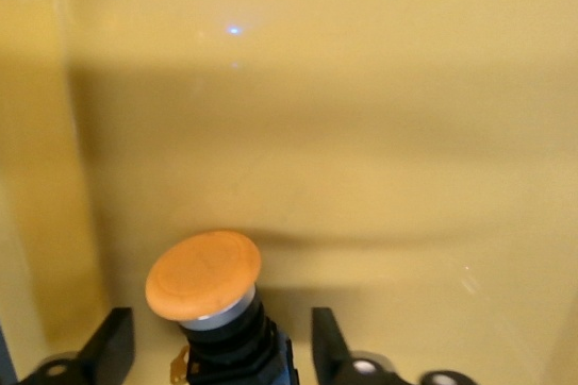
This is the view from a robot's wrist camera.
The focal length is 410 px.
distance camera the round orange-yellow cap
Use centimetres. Digits only.
13.0

The round orange-yellow cap: how wide, in centimetres? Digits only.
3.8

Give me the depth of the yellow plastic tray. Use centimetres. Digits only.
13.2

How far from the yellow plastic tray at <349, 98> is the round orange-yellow cap at <210, 269>, in centimetres? Digits only.
7.0

